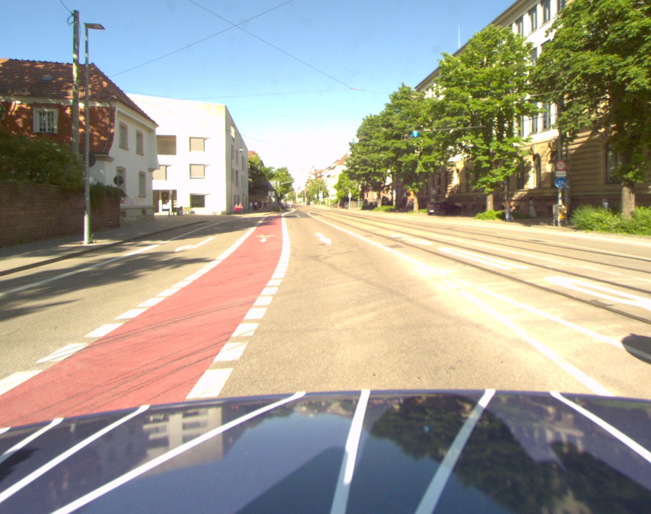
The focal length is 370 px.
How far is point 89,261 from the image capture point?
41.9 ft

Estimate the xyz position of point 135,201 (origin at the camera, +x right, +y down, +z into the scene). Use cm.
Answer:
(-1376, -424, 2861)

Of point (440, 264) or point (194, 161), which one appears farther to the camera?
point (194, 161)

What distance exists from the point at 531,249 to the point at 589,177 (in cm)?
1737

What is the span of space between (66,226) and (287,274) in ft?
47.2

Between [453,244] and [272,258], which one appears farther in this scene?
[453,244]

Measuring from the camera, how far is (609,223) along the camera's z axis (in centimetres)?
1573

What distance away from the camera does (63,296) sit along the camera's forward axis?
8.09 metres

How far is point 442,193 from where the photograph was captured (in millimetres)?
47718

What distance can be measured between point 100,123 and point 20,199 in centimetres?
1053

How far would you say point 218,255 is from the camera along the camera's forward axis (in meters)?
12.8

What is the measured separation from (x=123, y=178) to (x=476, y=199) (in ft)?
108

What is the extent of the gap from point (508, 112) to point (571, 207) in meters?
8.70

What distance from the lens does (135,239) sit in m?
18.5

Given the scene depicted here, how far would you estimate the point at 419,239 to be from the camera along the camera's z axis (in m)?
15.5

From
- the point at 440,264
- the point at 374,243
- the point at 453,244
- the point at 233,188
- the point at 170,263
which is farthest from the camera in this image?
the point at 233,188

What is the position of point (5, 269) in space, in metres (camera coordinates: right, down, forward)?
(-8.47, 0.23, 11.11)

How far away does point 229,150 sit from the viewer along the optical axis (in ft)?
158

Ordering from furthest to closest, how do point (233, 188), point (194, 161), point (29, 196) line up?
point (233, 188)
point (194, 161)
point (29, 196)

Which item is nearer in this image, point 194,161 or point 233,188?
point 194,161

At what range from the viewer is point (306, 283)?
317 inches

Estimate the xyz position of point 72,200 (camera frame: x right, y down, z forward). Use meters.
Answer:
(-11.79, -2.79, 18.76)

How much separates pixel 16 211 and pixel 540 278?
58.6 feet
